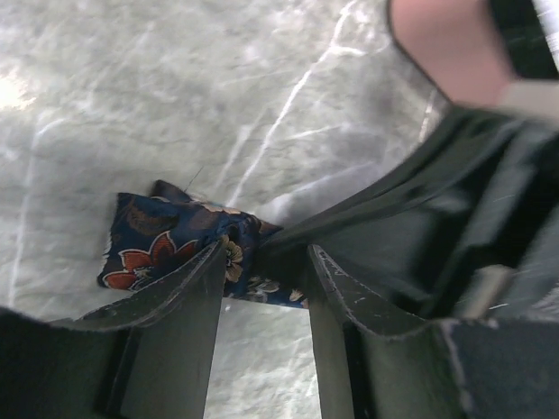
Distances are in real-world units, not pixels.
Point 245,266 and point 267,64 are 3.9 in apart.
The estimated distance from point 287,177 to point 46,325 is 6.2 in.
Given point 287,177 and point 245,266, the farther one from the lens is point 287,177.
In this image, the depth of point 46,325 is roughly 1.6 in.
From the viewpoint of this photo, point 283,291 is 6.9 in away.
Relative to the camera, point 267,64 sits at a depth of 6.8 in.
